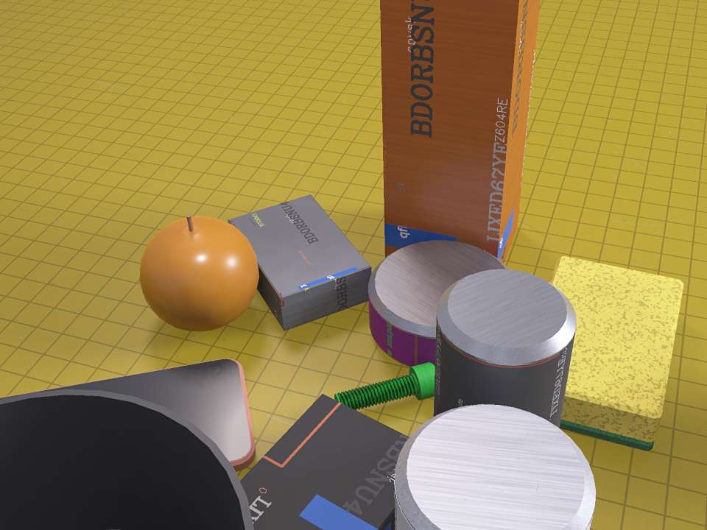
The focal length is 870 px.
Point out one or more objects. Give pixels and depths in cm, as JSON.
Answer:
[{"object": "sponge", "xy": [618, 350], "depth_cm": 46.0}, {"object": "bolt", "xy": [392, 389], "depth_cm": 46.5}]

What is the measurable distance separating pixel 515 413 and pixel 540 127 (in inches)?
16.90

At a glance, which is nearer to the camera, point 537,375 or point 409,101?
point 537,375

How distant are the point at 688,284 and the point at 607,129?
0.619 feet

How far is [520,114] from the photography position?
504 millimetres

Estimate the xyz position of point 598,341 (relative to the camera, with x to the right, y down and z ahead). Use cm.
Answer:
(13.1, 4.1, 46.5)

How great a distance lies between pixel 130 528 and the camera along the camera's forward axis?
0.41 m

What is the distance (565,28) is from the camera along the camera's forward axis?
83.5cm

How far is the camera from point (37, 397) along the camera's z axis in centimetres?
35.8

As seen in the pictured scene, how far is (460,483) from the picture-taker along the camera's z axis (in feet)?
0.93

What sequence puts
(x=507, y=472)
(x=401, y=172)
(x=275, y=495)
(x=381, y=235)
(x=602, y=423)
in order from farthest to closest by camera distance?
(x=381, y=235) > (x=401, y=172) > (x=602, y=423) > (x=275, y=495) > (x=507, y=472)

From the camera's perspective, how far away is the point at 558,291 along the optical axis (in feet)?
1.11

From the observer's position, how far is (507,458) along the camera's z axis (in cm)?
29.1

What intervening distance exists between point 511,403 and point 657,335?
0.17 meters

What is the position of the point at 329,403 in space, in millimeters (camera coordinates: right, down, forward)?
(-12, 70, 438)

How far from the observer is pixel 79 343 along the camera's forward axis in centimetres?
52.0

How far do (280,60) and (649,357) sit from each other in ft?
1.56

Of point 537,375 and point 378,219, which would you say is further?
point 378,219
